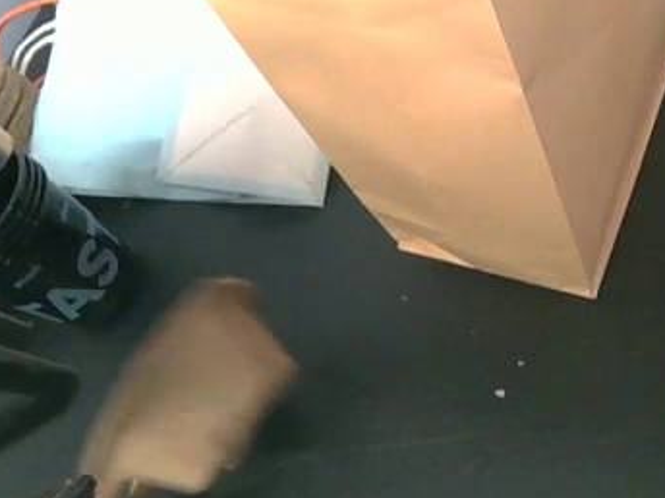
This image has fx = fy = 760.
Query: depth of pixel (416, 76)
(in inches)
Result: 9.6 inches or so.
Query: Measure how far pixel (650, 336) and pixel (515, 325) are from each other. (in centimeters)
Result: Looks like 6.6 centimeters.
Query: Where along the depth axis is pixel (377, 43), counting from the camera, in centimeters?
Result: It's roughly 23.8 centimeters from the lens.
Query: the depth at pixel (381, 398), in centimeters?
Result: Maybe 38.6 centimeters.
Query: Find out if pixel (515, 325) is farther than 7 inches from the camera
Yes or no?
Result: Yes.
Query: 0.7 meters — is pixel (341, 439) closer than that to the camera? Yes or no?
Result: Yes.
